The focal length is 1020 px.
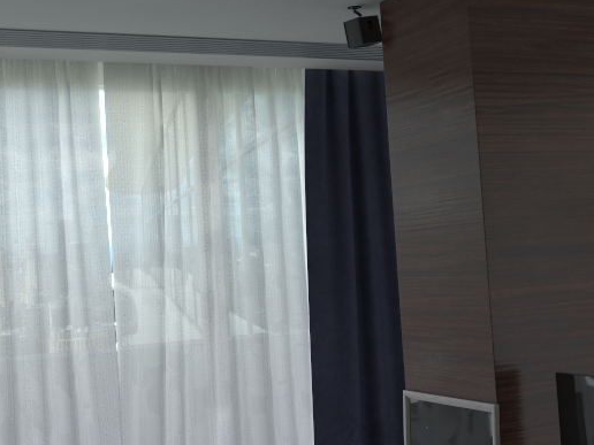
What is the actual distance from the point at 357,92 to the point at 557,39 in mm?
1672

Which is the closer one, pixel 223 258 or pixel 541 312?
pixel 541 312

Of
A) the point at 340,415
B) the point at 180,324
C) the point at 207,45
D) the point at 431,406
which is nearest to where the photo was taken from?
the point at 431,406

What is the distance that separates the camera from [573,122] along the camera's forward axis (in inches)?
128

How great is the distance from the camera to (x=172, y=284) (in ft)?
14.5

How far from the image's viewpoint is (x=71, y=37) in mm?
3748

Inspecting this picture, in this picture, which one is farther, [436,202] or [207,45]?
[207,45]

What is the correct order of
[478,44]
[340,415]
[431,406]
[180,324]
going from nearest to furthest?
[478,44] < [431,406] < [180,324] < [340,415]

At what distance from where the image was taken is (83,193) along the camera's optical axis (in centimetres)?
426

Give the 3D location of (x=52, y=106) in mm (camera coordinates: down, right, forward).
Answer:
(-480, -1009, 4162)

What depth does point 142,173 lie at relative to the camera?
4.40 m

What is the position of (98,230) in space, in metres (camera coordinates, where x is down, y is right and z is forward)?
(0.03, -0.83, 4.25)

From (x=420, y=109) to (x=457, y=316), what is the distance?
0.69 metres

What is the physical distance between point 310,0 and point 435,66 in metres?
0.52

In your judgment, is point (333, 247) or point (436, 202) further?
point (333, 247)

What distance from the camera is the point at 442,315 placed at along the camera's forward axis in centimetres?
329

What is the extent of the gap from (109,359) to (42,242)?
565 millimetres

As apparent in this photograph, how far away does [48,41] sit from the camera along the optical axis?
3.81 meters

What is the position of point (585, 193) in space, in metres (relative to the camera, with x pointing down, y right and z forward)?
(-0.09, 0.92, 3.26)

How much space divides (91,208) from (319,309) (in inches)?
45.4

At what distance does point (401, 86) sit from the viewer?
3449 millimetres

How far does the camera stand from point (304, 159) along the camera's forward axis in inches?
186

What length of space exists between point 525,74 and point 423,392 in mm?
1091
